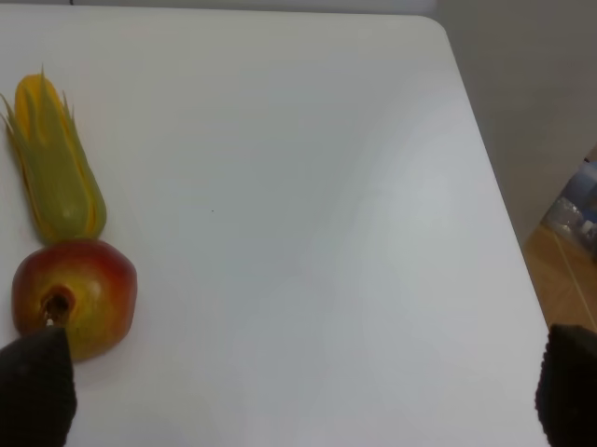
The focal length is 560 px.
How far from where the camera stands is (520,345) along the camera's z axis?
400 mm

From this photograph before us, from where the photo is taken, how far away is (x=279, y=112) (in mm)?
543

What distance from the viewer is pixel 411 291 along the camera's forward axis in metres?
0.424

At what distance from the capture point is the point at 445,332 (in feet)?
1.327

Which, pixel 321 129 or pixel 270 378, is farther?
pixel 321 129

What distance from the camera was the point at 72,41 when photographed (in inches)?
23.66

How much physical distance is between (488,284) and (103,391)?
28.6 centimetres

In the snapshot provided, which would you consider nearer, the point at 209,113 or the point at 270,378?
the point at 270,378

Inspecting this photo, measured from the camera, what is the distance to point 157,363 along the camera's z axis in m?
0.384

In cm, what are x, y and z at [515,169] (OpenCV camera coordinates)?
(37.4, -9.9, 96.6)

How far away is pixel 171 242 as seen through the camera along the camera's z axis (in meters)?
0.446

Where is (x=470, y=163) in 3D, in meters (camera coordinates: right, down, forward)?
(0.156, -0.057, 0.505)

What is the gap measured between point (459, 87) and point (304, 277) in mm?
277

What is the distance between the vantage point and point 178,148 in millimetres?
510

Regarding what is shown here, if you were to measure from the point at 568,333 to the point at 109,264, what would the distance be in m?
0.292

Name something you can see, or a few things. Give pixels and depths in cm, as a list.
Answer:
- wooden floor (560, 270): 155.8 cm

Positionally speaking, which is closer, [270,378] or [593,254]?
[270,378]

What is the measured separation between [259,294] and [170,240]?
0.088 metres
